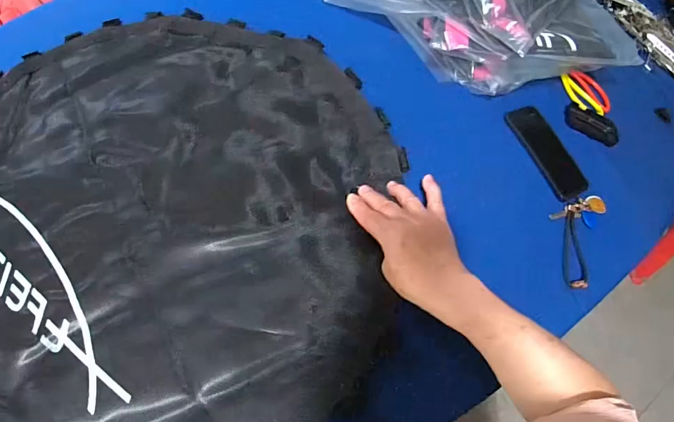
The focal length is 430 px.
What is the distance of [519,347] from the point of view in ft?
1.261

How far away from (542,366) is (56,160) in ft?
2.140

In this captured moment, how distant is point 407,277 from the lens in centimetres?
44.1

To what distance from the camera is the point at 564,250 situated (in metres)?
0.558

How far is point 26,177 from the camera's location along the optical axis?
1.622 feet

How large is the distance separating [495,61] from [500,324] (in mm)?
407

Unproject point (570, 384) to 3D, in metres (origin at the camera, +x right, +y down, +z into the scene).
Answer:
(0.238, 0.164, 0.361)

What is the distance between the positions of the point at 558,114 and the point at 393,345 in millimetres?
506

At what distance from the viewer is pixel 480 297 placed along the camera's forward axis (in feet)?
1.382

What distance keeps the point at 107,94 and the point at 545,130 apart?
0.701 metres

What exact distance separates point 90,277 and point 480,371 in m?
0.486

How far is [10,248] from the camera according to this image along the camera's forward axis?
0.441 m

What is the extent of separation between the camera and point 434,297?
432mm

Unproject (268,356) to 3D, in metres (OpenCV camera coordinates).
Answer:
(-0.069, 0.151, 0.428)

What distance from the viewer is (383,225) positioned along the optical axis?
0.477 m

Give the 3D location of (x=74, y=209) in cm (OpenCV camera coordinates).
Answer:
(-33.6, -0.6, 48.7)

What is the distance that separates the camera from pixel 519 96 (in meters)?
0.684
